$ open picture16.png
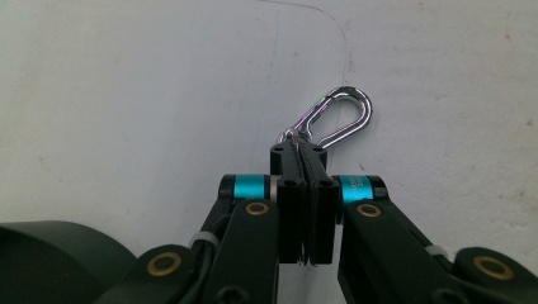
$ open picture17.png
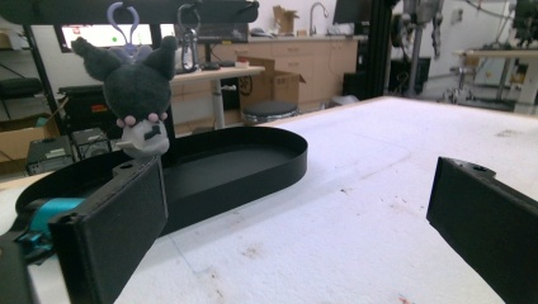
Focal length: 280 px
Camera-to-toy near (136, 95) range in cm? About 27.4 centimetres.
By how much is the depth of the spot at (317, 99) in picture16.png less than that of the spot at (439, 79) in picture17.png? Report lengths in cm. 415.2 centimetres.
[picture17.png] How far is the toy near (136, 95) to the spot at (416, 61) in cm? About 395.4 centimetres.
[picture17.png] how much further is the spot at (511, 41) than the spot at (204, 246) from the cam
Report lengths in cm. About 170.7 centimetres.
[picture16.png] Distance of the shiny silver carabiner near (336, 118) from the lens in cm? About 13.1 centimetres.
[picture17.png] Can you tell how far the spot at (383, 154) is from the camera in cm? About 37.9 centimetres.
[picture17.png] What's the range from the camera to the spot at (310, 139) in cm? About 44.8 centimetres.
